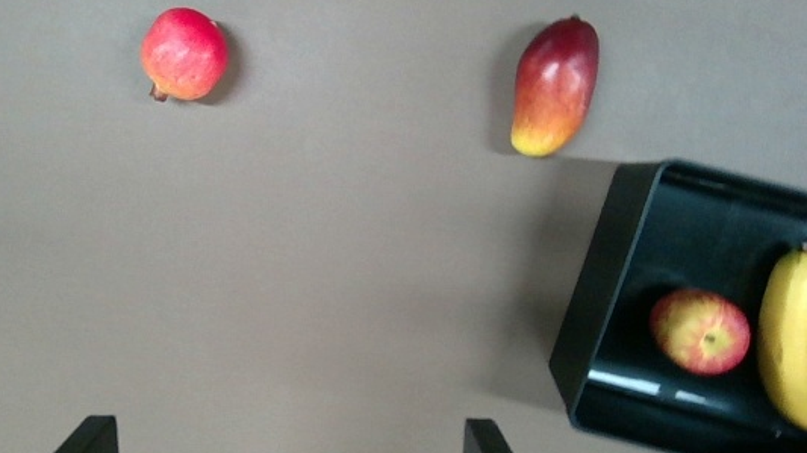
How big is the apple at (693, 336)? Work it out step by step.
Real size ≈ 7.2 cm
Opposite edges: (671, 359), (728, 301)
Size in pixels = √((728 - 671)² + (359 - 301)²) = 81 px
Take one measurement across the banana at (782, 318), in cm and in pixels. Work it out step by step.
Real size ≈ 14.8 cm
Opposite edges: (782, 256), (782, 412)
Size in pixels = 412 - 256 = 156 px
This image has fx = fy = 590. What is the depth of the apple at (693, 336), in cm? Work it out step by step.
Distance from the camera = focal length × real size / size in pixels = 590 × 7.2 / 81 = 52.4 cm
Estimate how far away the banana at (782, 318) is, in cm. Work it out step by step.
Distance from the camera = focal length × real size / size in pixels = 590 × 14.8 / 156 = 56.0 cm
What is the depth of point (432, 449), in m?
0.630
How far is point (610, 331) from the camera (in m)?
0.589
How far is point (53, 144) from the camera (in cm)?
60.3
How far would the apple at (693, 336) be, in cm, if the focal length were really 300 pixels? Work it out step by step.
Distance from the camera = focal length × real size / size in pixels = 300 × 7.2 / 81 = 26.7 cm
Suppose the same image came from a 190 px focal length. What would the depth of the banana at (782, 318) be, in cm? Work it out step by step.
Distance from the camera = focal length × real size / size in pixels = 190 × 14.8 / 156 = 18.0 cm
